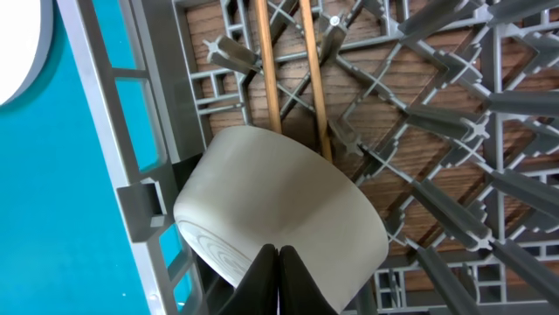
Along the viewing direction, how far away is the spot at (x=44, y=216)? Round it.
26 cm

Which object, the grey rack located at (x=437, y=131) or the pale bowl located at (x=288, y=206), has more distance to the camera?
The grey rack

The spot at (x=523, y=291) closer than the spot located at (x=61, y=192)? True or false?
True

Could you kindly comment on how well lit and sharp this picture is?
Well lit and reasonably sharp

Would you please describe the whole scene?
A grey plastic dish rack with rows of prongs sits over a brown wood-grain surface, holding a pale bowl and two thin wooden sticks that look like chopsticks. A bright blue surface lies to the left, with part of a white rounded object in the corner. The dark tip of a gripper reaches in from the bottom edge.

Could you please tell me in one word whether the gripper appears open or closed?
Closed

